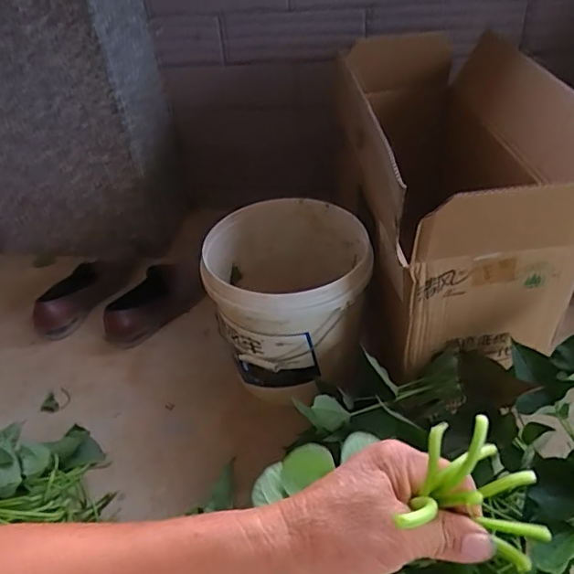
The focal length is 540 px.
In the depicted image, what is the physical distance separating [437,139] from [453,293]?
421 mm

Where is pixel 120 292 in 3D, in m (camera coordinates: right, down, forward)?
(-0.339, 0.012, 1.102)

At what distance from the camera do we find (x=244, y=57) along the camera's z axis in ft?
3.52

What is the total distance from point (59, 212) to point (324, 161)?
1.957 ft

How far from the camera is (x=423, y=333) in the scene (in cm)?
71.5

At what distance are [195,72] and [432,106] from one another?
1.584 feet

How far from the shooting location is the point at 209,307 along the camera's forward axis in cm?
107.3

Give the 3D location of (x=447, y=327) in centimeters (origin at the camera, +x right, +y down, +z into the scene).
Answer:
(21.1, 5.4, 71.4)

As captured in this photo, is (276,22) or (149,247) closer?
(276,22)

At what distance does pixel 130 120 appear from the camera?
40.36 inches

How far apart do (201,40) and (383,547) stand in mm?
1083

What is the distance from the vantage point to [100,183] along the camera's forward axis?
1124 millimetres

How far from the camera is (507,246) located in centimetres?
62.7

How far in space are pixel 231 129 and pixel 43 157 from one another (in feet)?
1.26

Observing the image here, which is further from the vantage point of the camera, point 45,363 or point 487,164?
point 45,363

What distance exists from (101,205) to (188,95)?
30.9cm

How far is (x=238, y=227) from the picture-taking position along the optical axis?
0.89 meters

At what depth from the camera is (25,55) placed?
40.08 inches

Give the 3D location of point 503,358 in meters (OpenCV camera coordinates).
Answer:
(0.302, 0.100, 0.758)

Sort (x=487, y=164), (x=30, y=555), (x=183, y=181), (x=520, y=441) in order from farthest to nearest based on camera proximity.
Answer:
1. (x=183, y=181)
2. (x=487, y=164)
3. (x=520, y=441)
4. (x=30, y=555)

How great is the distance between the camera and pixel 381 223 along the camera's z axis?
0.79 metres

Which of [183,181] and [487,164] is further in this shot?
[183,181]

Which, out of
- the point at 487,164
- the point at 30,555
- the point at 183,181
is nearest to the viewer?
the point at 30,555
